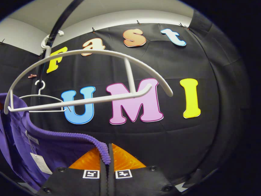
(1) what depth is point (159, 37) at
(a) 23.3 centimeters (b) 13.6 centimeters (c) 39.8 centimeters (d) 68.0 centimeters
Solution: d
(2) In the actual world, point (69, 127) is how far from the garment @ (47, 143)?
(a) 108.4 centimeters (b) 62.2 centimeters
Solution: b
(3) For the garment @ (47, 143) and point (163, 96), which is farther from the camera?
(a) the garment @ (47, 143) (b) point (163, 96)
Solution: b
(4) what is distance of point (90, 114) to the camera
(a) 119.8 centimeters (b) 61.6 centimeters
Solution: b
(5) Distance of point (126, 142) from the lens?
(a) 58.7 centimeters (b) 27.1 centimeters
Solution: a
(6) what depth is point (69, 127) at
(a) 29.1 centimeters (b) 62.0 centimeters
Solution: b
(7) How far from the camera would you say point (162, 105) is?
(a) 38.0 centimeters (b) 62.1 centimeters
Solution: b
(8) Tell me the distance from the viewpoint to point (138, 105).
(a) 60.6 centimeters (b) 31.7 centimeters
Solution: a
